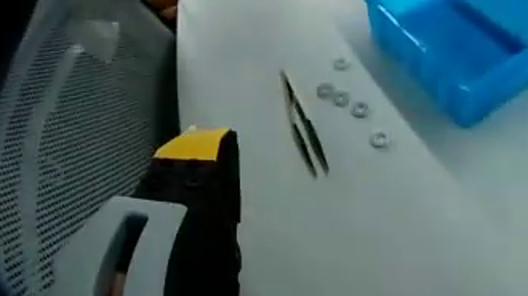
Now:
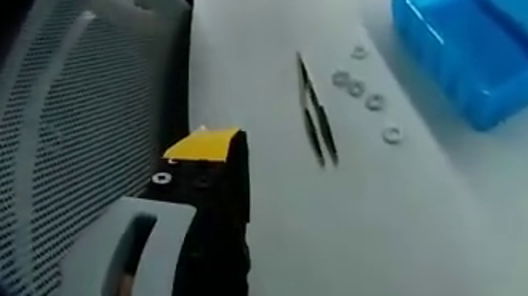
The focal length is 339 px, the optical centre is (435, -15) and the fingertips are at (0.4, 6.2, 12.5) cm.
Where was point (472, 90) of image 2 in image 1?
[453, 89]
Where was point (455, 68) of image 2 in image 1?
[434, 69]
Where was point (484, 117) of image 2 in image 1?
[466, 114]
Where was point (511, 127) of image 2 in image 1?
[494, 121]
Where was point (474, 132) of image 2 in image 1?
[458, 129]
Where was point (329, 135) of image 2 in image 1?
[318, 145]
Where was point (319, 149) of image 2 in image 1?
[309, 160]
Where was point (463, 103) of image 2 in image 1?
[444, 102]
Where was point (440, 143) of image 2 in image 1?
[426, 143]
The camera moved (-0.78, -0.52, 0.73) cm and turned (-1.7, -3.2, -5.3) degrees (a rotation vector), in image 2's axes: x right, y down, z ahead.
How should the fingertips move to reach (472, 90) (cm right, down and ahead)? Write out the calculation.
In image 1: (453, 89)
Lens distortion: too large to triangulate
Estimated depth ≈ 22.1 cm
Right of the camera ≈ 2.5 cm
Down from the camera ≈ 7.2 cm
Offset = (right, down, depth) − fingertips = (2.5, 7.2, 22.1) − (0.4, 6.2, 12.5) = (2.1, 1.0, 9.6) cm
Is that point where the fingertips would close? no
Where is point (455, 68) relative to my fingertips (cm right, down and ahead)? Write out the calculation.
In image 1: (434, 69)
Lens distortion: small
With the camera's turn undone = (434, 69) rotated by (1.7, 3.2, 5.3) degrees = (446, 59)
Shift in x = 446 − 455 = -9 px, too small to triangulate
Estimated depth ≈ 23.7 cm
Right of the camera = (x − centre x) × depth / focal length = (455 − 435) × 23.7 / 339 = 1.4 cm
Down from the camera = (y − centre y) × depth / focal length = (68 − (-15)) × 23.7 / 339 = 5.8 cm
Offset = (right, down, depth) − fingertips = (1.4, 5.8, 23.7) − (0.4, 6.2, 12.5) = (1.0, -0.4, 11.2) cm
Is that point where the fingertips would close? no
